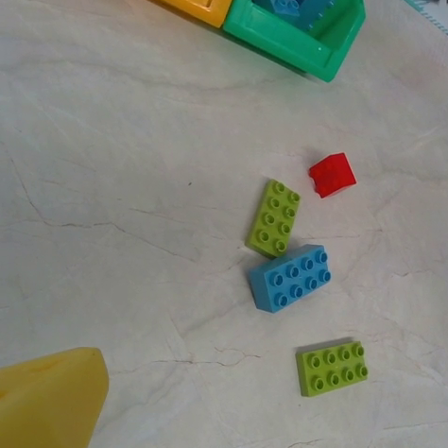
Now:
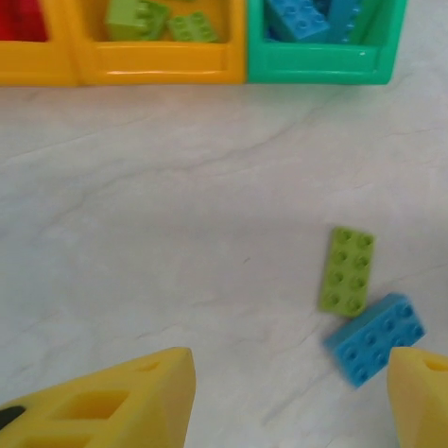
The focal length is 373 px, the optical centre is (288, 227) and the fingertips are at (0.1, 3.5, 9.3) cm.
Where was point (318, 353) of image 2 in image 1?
[240, 282]
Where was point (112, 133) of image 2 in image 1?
[69, 14]
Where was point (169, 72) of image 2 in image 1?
out of view
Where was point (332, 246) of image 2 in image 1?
[267, 194]
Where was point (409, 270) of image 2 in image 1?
[320, 233]
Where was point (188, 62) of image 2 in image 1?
out of view
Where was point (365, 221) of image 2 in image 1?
[292, 184]
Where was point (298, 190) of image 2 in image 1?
[243, 139]
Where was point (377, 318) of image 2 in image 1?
[299, 257]
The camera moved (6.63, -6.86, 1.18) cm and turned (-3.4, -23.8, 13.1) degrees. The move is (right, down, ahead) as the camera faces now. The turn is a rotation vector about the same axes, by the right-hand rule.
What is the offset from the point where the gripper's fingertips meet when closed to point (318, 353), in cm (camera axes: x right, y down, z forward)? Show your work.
Match in image 1: (240, 282)
Lens distortion: small
With the camera's turn undone = (240, 282) rotated by (3.4, 23.8, -13.1) degrees = (409, 253)
Shift in y = 253 - 353 = -100 px
Pixels from centre = 253 - 227 = 26 px
Depth = (focal length * move down - pixels from centre * move ahead) / shift = (373 * (-6.86) - 26 * 1.18) / (-100) = (-2558.78 - 30.68) / (-100) = -2589.46 / (-100) = 25.9 cm
Right of the camera = (x - centre x) * depth / focal length = (318 - 288) * 25.9 / 373 = 2.1 cm
Down from the camera = (y - centre y) * depth / focal length = (353 - 227) * 25.9 / 373 = 8.7 cm
Offset = (right, down, depth) - fingertips = (2.1, 8.7, 25.9) - (0.1, 3.5, 9.3) = (2.0, 5.2, 16.6) cm
Would closing now pinch that exact spot? no
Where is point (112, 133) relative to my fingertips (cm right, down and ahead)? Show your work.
Match in image 1: (69, 14)
Lens distortion: small
With the camera's turn undone = (69, 14) rotated by (3.4, 23.8, -13.1) degrees = (203, 52)
Shift in x = 203 - 112 = 91 px
Pixels from centre = 203 - 288 = -85 px
Depth = (focal length * move right - pixels from centre * move ahead) / shift = (373 * 6.63 - (-85) * 1.18) / 91 = (2472.99 - (-100.3)) / 91 = 2573.29 / 91 = 28.3 cm
Right of the camera ≈ -13.5 cm
Down from the camera ≈ -7.1 cm
Offset = (right, down, depth) - fingertips = (-13.5, -7.1, 28.3) - (0.1, 3.5, 9.3) = (-13.6, -10.6, 19.0) cm
Would closing now pinch that exact spot? no
